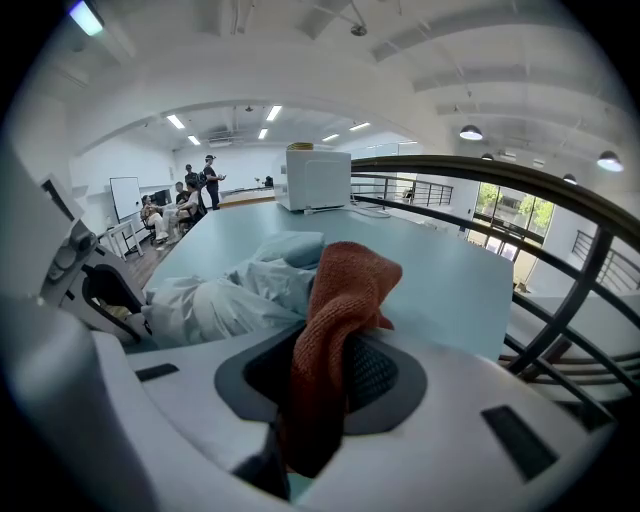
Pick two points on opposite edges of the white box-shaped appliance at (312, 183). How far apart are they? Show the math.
Physical size ≈ 23.1 cm
Opposite edges: (312, 151), (312, 208)
Size in the image = 208 − 151 = 57 px
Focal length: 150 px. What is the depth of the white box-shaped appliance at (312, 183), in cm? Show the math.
Depth = focal length × physical size / size in the image = 150 × 23.1 / 57 = 60.8 cm
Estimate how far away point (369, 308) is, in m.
0.081
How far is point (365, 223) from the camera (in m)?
0.491
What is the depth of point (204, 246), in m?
0.348
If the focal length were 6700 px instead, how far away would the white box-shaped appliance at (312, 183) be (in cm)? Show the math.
Depth = focal length × physical size / size in the image = 6700 × 23.1 / 57 = 2715.3 cm
